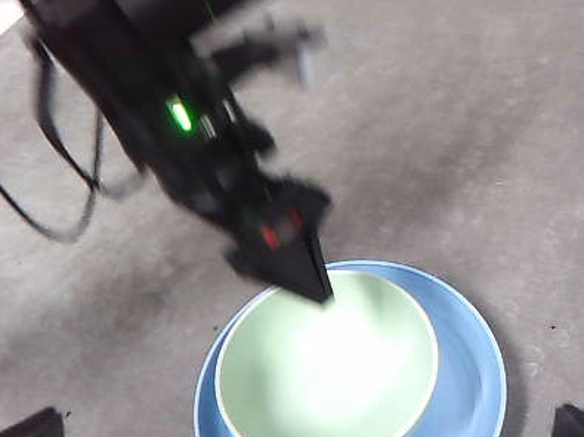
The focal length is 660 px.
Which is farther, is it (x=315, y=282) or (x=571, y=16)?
(x=571, y=16)

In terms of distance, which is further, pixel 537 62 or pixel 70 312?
pixel 537 62

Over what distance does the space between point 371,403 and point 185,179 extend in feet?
0.63

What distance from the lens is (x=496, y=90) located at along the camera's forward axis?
0.61 m

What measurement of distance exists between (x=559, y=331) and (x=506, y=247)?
80 mm

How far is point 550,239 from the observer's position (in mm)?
486

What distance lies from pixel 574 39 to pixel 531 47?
0.04 metres

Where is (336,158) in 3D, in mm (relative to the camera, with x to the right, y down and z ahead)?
(40, -53, 601)

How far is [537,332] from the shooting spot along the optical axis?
0.44 m

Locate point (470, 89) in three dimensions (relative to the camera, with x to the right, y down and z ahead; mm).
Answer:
(164, -118, 619)

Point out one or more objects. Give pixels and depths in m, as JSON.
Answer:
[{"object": "plate", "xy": [460, 418], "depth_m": 0.410}, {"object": "bowl", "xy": [326, 368], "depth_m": 0.442}]

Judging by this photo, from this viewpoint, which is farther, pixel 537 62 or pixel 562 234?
pixel 537 62

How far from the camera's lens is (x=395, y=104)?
2.075 ft

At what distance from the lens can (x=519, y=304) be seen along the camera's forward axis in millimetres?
456

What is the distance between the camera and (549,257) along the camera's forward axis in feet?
1.56

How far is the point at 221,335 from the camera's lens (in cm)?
46.0

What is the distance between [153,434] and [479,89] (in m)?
0.41

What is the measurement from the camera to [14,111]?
788 millimetres
